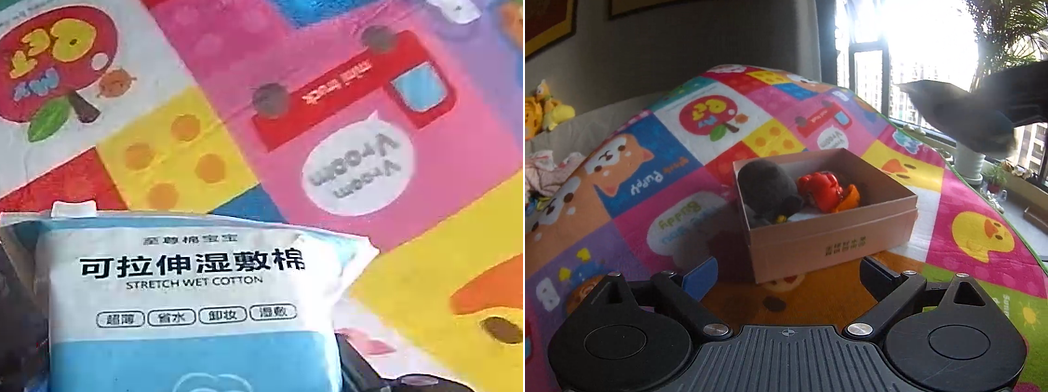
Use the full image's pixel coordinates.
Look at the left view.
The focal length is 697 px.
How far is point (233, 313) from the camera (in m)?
0.117
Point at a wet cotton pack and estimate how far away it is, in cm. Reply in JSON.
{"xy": [200, 373], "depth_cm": 11.2}
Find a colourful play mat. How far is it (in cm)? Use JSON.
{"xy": [512, 150], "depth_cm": 51.2}
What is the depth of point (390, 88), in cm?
53.8
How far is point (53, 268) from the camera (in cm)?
12.2
